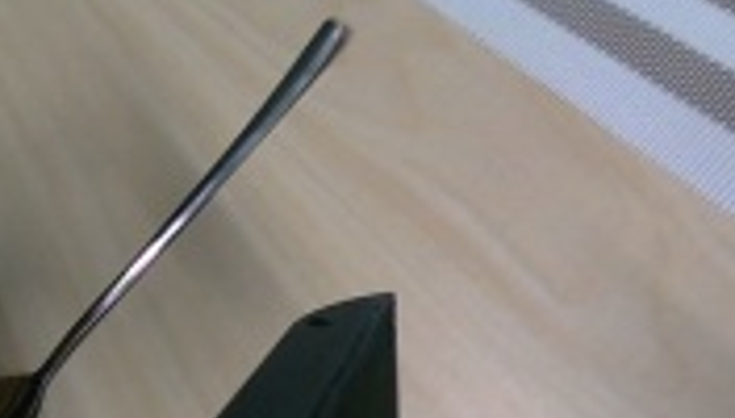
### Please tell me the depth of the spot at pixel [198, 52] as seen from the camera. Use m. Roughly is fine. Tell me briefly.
0.31 metres or so.

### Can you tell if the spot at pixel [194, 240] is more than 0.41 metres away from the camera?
no

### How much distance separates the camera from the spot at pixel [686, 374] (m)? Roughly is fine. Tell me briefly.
It's about 0.16 metres away.

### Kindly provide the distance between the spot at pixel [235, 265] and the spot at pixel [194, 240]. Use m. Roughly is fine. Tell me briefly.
It comes to 0.02 metres.

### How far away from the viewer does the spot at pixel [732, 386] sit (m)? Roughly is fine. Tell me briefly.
The depth is 0.16 metres.

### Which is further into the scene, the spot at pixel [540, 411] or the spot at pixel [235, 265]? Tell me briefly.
I'd go with the spot at pixel [235, 265].

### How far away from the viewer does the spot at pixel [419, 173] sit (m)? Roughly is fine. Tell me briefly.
It's about 0.23 metres away.

